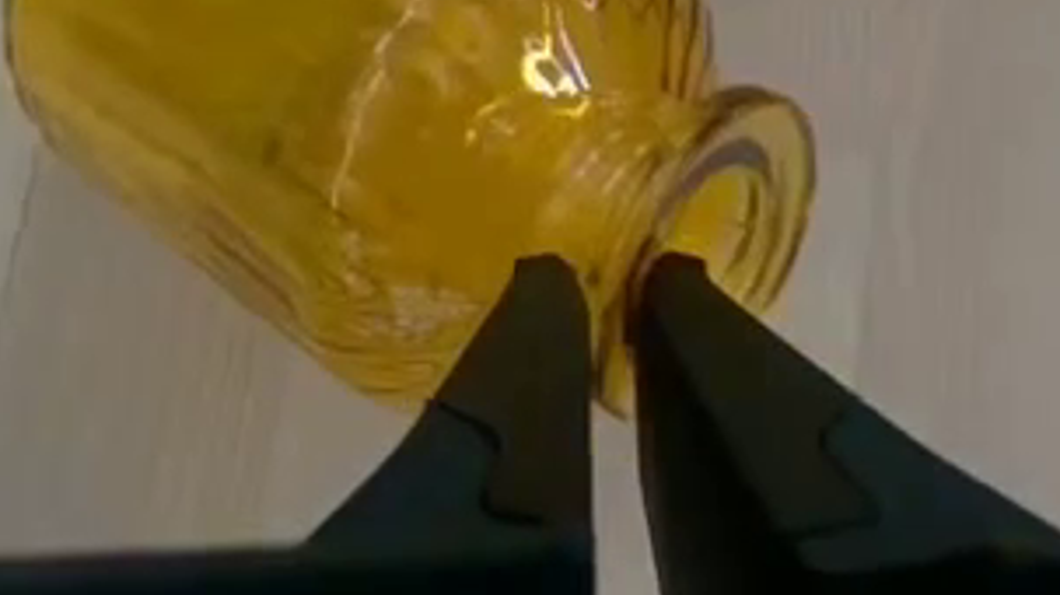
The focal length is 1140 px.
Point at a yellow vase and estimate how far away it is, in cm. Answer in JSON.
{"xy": [358, 40], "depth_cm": 11.9}
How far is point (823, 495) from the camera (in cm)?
6.4
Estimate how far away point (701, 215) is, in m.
0.121
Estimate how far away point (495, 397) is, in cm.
7.6
